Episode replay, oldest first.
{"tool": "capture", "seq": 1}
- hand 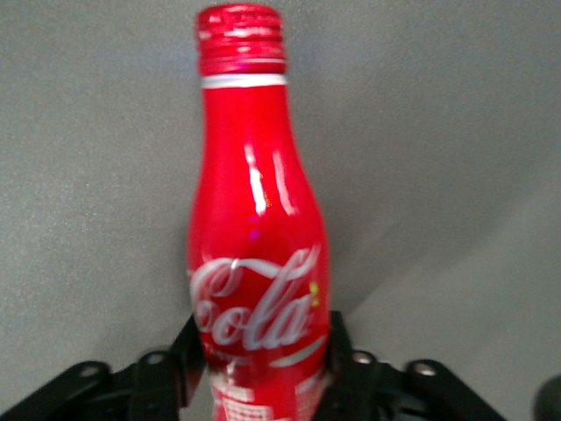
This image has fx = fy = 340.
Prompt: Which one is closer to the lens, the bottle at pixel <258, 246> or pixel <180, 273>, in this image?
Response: The bottle at pixel <258, 246>

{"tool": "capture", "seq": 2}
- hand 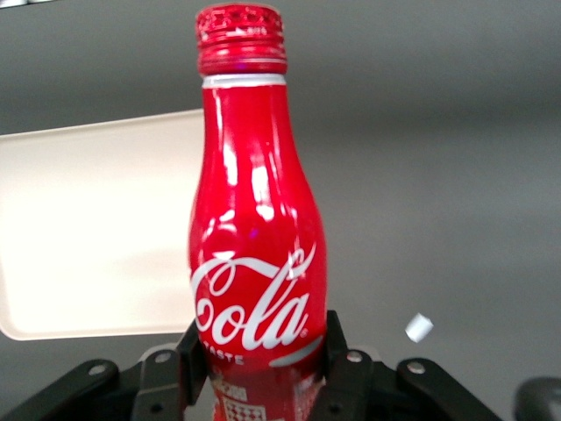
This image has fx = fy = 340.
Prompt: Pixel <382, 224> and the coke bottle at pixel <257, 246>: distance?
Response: 31.8 cm

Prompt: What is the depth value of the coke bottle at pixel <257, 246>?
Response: 9.7 cm

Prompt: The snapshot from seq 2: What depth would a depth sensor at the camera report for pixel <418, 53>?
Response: 37.5 cm

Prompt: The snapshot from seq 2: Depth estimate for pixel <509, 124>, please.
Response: 37.0 cm

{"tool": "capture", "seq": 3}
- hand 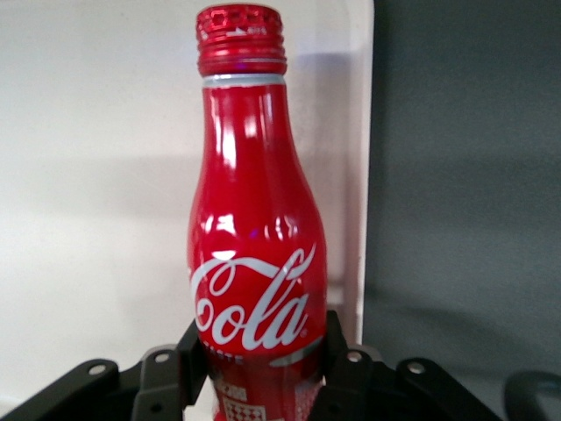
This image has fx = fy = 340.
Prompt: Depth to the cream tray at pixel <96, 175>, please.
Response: 18.7 cm

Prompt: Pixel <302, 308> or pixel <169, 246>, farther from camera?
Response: Pixel <169, 246>

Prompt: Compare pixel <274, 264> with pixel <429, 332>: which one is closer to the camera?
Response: Pixel <274, 264>

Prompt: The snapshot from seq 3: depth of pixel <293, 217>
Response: 9.8 cm

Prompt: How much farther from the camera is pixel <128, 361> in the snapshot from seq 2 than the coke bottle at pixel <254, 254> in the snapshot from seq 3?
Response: 34.0 cm

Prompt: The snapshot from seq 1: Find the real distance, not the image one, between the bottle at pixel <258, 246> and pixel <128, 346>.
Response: 9.0 cm

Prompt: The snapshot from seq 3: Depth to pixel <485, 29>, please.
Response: 13.5 cm

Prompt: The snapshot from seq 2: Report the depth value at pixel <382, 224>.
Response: 39.1 cm

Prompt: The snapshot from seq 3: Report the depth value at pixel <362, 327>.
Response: 17.1 cm

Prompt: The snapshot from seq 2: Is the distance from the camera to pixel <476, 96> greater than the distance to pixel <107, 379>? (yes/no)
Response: Yes

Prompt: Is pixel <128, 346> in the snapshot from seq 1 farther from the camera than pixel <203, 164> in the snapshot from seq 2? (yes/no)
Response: Yes

